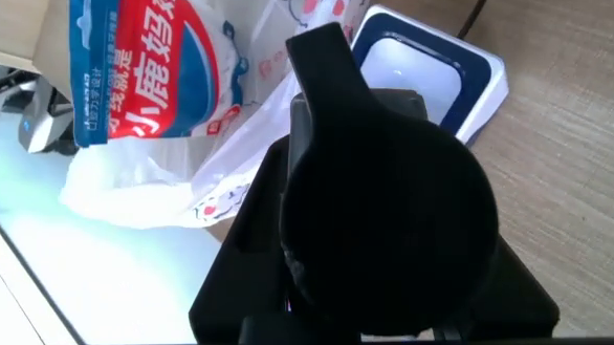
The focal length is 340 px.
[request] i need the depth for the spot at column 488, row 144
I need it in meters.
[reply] It's about 0.222 meters away.
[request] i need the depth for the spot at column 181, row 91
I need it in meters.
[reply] It's about 0.300 meters away.
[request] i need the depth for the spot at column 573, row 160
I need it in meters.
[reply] It's about 0.199 meters away.
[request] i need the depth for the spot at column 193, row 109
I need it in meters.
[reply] It's about 0.312 meters away.
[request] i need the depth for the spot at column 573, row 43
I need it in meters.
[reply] It's about 0.201 meters away.
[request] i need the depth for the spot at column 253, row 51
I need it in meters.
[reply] It's about 0.317 meters away.
